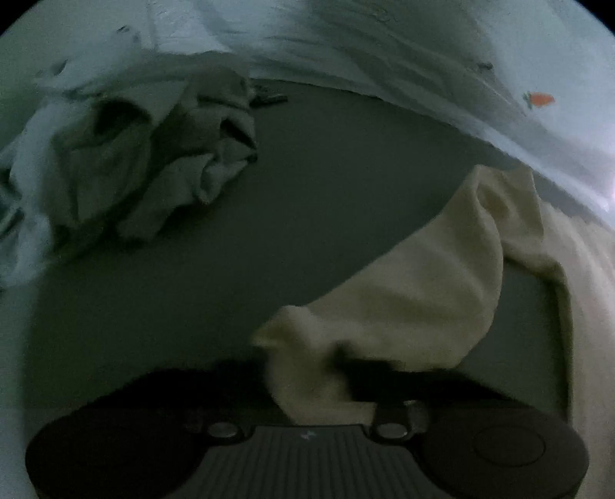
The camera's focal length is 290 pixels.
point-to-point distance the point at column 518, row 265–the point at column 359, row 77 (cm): 42
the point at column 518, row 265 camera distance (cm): 26
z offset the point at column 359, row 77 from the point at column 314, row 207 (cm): 18
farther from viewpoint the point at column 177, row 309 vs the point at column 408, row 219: point at column 408, row 219
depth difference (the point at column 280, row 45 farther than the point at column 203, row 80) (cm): 20
